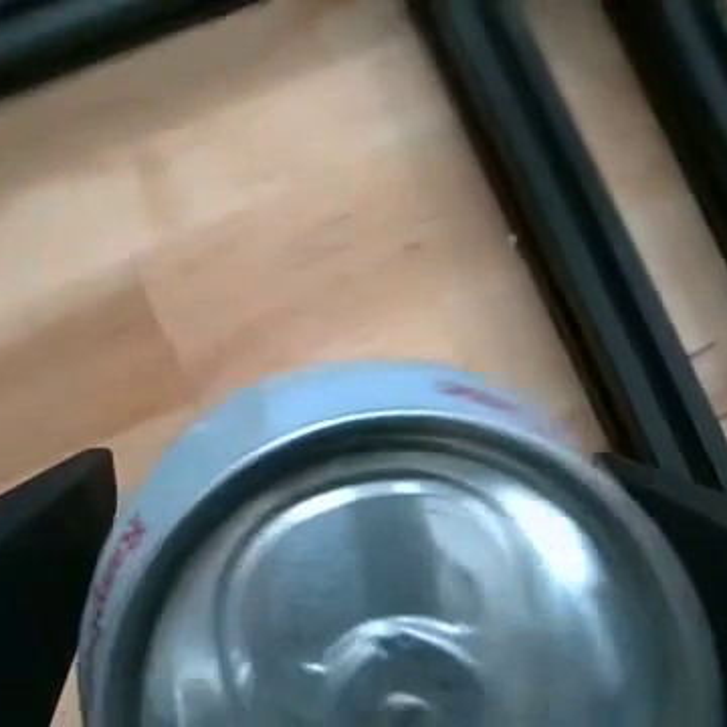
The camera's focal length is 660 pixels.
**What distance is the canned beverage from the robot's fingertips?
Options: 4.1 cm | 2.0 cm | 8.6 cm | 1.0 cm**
4.1 cm

